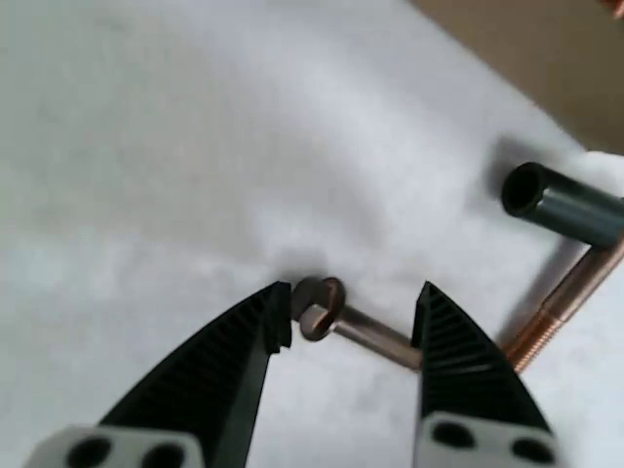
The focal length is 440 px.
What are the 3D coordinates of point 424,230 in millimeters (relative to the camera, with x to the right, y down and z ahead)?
(38, -1, 147)

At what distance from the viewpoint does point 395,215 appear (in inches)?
5.66

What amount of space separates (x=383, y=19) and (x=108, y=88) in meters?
0.08

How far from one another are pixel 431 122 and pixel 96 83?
9.8 centimetres

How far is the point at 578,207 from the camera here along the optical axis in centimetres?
13.6

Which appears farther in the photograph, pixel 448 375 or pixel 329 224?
pixel 329 224

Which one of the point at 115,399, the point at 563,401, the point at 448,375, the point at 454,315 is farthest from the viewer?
the point at 563,401

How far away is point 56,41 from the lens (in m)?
0.11

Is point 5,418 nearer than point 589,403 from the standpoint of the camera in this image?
Yes

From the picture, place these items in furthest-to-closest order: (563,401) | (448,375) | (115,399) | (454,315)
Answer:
(563,401), (115,399), (454,315), (448,375)

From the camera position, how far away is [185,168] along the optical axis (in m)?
0.13

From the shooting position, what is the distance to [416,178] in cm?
14.3

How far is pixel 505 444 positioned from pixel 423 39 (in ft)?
0.37

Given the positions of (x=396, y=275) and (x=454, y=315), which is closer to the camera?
(x=454, y=315)

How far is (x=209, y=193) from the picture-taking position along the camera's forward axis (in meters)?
0.13

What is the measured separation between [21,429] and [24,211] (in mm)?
69

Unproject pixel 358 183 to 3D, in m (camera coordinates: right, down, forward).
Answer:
(0.015, -0.016, 0.139)

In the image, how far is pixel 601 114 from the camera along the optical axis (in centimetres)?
12.7

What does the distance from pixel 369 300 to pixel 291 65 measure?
78mm

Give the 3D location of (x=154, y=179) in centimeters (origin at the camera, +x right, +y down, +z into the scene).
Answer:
(-4.5, -1.5, 12.6)

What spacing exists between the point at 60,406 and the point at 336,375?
87 mm

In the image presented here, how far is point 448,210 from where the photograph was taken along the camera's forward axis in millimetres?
147

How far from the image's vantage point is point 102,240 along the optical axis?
0.418 ft
